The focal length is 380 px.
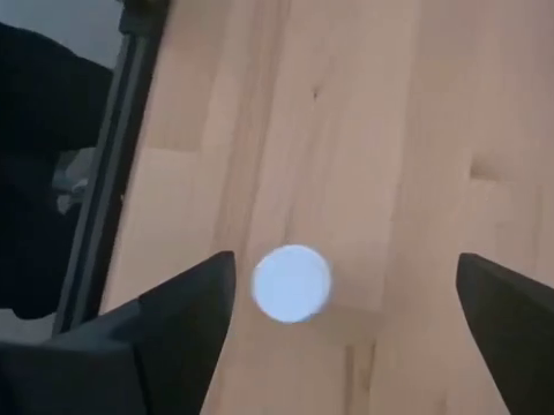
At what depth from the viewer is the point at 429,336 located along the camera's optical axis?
0.762 feet

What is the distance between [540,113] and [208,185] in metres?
0.236

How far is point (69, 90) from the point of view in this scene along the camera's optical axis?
0.374 metres

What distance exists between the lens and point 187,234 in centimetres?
27.1

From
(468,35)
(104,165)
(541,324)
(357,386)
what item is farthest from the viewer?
(104,165)

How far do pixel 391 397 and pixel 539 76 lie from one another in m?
0.238

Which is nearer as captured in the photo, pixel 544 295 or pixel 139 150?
pixel 544 295

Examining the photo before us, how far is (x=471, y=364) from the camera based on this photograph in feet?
0.739

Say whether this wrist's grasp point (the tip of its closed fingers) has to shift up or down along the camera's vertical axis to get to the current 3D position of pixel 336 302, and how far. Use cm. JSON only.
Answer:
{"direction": "down", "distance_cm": 4.4}

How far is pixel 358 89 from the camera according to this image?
264 mm

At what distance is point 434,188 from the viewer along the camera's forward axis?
0.245m

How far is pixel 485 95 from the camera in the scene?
24.8cm

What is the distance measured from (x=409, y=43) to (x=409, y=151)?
8.1cm

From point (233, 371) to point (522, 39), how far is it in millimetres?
304

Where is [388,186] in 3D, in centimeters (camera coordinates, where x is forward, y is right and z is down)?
(25.1, 7.6, -1.5)

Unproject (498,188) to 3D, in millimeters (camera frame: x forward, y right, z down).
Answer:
(238, 148, -13)

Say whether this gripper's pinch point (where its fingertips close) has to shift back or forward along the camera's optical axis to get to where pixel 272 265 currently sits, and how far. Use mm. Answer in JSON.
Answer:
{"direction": "forward", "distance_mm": 81}

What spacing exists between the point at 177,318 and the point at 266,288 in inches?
4.70

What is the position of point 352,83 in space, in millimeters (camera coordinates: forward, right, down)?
(265, 54, -89)

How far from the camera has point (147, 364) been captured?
60 mm

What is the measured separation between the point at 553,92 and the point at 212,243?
0.846 ft

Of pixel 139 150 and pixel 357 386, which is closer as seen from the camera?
pixel 357 386

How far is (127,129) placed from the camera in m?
0.289

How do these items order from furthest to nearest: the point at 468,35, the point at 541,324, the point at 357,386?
the point at 468,35 > the point at 357,386 > the point at 541,324

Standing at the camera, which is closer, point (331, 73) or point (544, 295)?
point (544, 295)

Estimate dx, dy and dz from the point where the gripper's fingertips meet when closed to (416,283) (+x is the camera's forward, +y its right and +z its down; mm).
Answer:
(131, 71, 31)

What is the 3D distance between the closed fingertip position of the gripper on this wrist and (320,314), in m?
0.148
